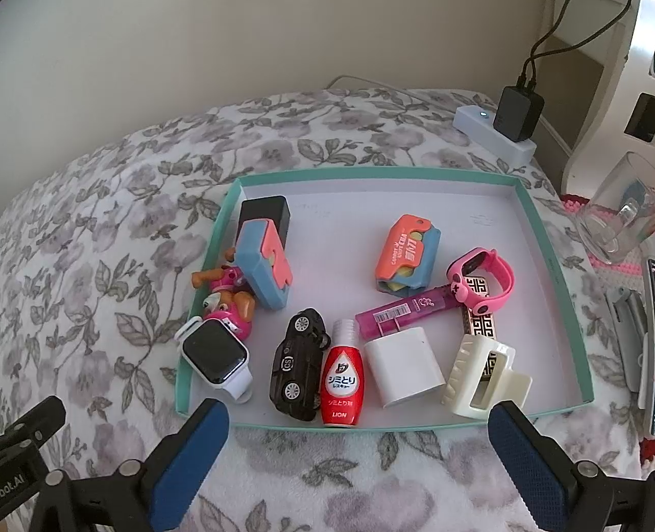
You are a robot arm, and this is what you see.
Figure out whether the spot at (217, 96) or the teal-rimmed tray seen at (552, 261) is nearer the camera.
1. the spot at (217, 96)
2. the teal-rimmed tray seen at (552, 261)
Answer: 2. the teal-rimmed tray seen at (552, 261)
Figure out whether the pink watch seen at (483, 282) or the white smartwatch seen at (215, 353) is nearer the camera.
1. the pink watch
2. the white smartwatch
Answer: 2. the white smartwatch
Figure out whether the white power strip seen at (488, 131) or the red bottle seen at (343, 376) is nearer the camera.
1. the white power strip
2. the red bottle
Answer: 2. the red bottle
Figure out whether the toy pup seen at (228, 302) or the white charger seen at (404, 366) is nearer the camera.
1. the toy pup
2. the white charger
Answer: 2. the white charger
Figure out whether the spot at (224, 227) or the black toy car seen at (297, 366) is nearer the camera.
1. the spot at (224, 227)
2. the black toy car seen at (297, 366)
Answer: 2. the black toy car seen at (297, 366)
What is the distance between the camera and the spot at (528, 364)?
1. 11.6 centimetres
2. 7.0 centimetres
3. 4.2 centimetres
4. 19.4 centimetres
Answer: 4. 19.4 centimetres
